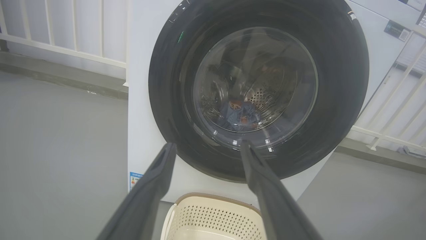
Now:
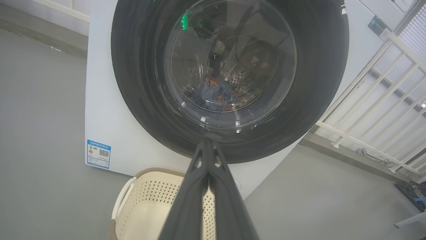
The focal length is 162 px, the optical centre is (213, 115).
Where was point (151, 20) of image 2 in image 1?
[179, 62]
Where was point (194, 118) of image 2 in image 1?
[227, 143]
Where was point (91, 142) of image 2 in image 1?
[133, 173]
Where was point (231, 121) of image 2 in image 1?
[260, 139]
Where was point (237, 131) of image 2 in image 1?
[269, 149]
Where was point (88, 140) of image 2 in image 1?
[131, 173]
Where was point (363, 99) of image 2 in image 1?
[393, 94]
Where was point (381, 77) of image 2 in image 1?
[409, 69]
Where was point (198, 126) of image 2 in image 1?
[231, 150]
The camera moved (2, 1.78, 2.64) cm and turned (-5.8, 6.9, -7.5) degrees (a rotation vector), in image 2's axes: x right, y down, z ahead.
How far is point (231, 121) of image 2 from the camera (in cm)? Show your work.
In image 1: (260, 139)
Lens distortion: small
Corrected for the turn = (260, 139) rotated by (5.8, -6.9, 7.5) degrees = (237, 127)
Parallax in x = 237 - 231 = 6 px, too small to triangulate
Estimated depth ≈ 43.4 cm
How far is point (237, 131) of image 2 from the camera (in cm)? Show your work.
In image 1: (269, 149)
Lens distortion: small
Corrected for the turn = (269, 149) rotated by (5.8, -6.9, 7.5) degrees = (244, 137)
Parallax in x = 244 - 237 = 7 px, too small to triangulate
Estimated depth ≈ 42.0 cm
